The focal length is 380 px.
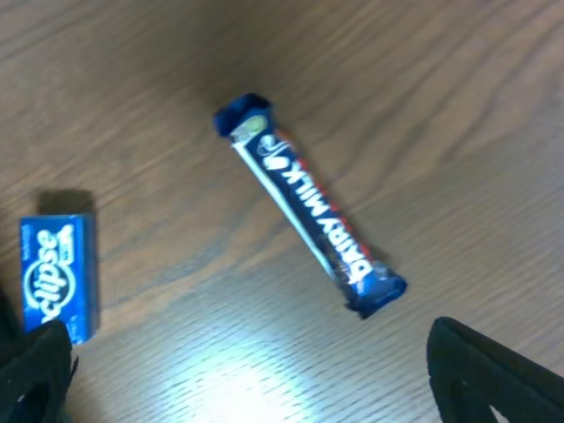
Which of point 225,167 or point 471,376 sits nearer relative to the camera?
point 471,376

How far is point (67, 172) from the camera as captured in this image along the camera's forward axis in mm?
234

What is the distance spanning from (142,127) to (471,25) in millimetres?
214

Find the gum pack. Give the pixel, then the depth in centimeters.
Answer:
[56,274], 21.3 centimeters

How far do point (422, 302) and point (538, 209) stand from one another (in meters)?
0.091

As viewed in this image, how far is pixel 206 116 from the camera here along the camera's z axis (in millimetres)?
238

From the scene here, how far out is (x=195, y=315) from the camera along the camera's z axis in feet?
0.786

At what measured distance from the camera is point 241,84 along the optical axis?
0.238 m

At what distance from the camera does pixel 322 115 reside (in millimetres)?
241

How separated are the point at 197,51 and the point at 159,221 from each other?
0.111 metres

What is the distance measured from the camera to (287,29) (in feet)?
0.785

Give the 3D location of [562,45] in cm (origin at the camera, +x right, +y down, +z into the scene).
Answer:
(16.9, -10.1, 24.8)

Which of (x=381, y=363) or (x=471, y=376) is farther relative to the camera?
(x=381, y=363)

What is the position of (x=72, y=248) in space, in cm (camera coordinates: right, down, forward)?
(-12.4, 2.2, 21.3)

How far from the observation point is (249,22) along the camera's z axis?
23.8 cm

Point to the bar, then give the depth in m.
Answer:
(309, 216), 0.215 m

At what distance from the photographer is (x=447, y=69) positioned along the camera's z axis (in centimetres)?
24.5

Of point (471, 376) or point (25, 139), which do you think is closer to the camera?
point (471, 376)
